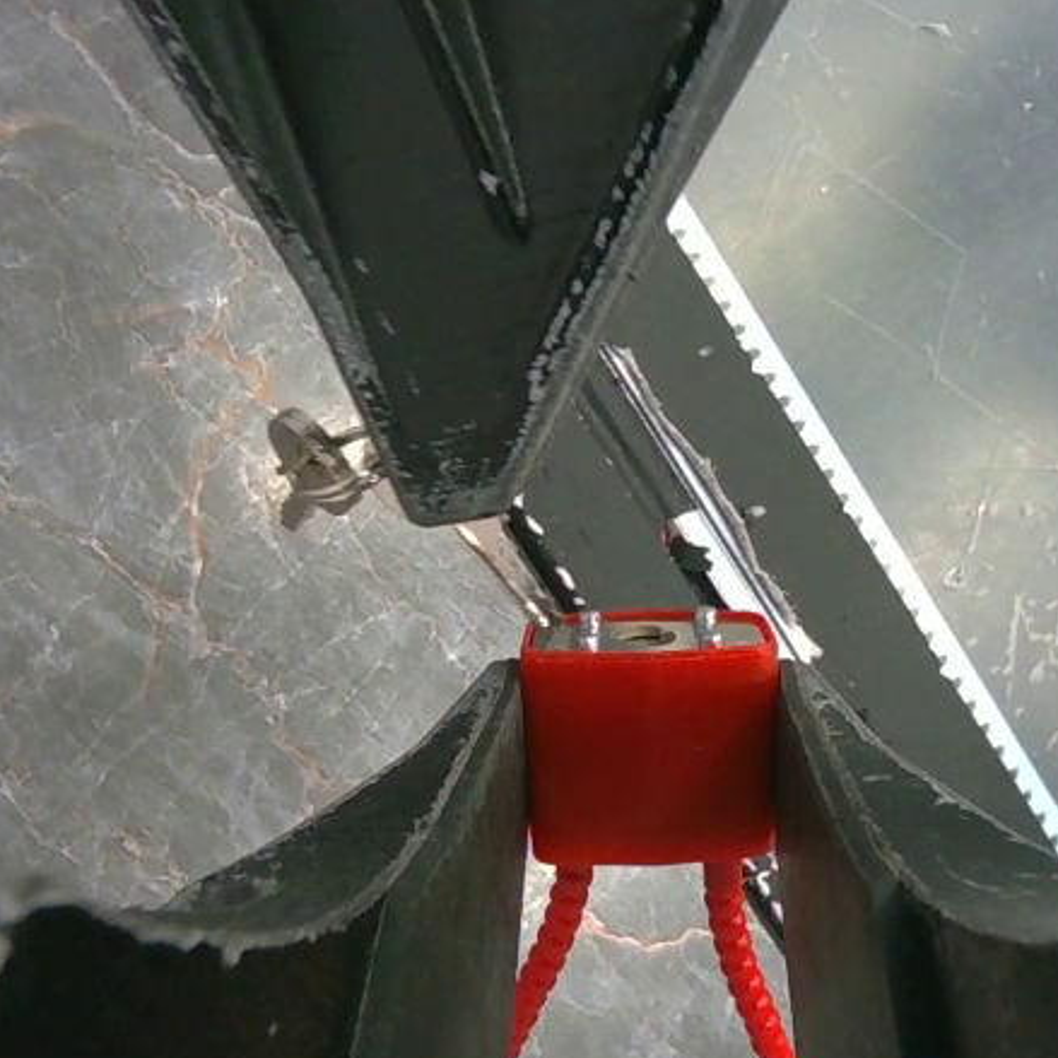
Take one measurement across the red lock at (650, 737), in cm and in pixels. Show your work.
Actual span ~ 3.3 cm
Edge pixels: (648, 610), (653, 863)
Span in the image = sqrt((653 - 648)**2 + (863 - 610)**2) = 253 px
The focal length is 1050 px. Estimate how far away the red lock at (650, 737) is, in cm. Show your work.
Depth = focal length * actual span / span in the image = 1050 * 3.3 / 253 = 13.7 cm
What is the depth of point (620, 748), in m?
0.132
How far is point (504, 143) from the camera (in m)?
0.095
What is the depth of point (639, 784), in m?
0.134
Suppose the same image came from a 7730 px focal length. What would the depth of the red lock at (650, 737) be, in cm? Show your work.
Depth = focal length * actual span / span in the image = 7730 * 3.3 / 253 = 100.8 cm
